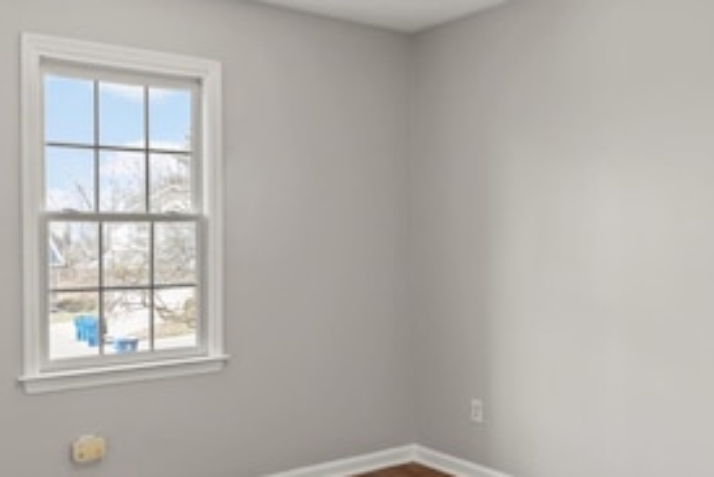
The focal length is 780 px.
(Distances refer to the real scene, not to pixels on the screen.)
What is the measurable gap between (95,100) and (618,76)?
2.36m

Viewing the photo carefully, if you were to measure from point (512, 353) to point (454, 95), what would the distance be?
145 centimetres

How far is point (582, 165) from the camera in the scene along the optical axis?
373 centimetres

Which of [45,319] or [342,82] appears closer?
[45,319]

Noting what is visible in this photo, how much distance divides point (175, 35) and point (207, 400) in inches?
69.7

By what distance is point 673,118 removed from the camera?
337cm

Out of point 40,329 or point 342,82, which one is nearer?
point 40,329

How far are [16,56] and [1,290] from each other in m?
0.99

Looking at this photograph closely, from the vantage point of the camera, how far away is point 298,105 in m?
4.17

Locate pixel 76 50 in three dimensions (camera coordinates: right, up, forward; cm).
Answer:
(-124, 83, 339)

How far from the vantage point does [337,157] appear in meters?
4.33

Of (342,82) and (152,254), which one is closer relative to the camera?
(152,254)

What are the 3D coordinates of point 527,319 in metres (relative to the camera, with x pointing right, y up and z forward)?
(0.84, -0.41, 3.99)

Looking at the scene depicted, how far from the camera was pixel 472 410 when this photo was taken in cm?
428

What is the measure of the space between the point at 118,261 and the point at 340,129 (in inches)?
57.0

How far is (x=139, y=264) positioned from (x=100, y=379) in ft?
1.85

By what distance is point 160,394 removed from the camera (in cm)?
364

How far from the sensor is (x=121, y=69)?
3561 mm

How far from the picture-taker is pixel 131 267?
3.64 metres

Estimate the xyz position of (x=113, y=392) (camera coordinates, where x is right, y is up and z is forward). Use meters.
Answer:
(-1.11, -0.70, 3.50)

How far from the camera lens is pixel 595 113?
3672 mm
